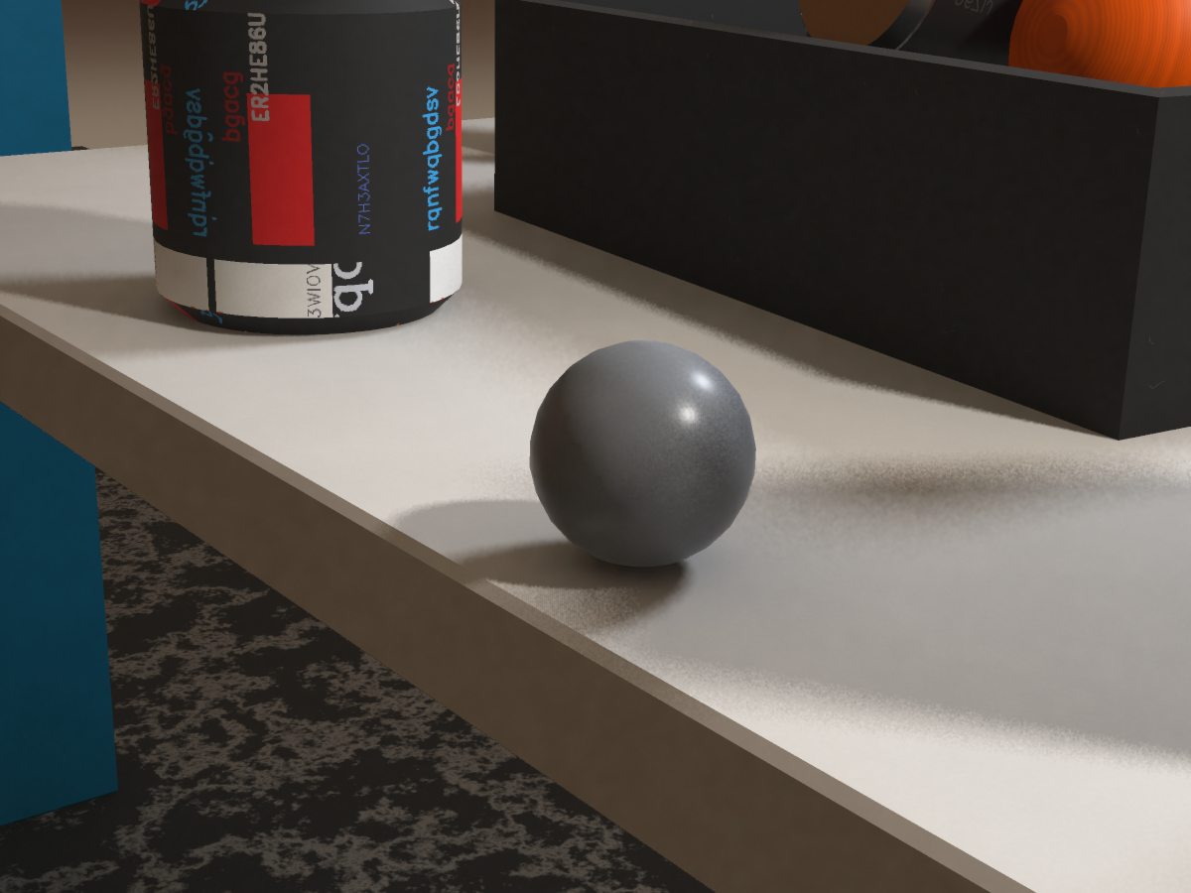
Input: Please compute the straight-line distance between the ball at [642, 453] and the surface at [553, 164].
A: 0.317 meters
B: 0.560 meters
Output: A
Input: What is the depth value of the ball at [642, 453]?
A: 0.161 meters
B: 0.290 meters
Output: B
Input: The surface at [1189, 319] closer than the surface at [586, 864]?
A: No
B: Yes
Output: B
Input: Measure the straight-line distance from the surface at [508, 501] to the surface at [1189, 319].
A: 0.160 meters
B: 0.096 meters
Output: A
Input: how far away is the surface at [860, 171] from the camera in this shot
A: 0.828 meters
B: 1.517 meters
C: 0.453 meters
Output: C
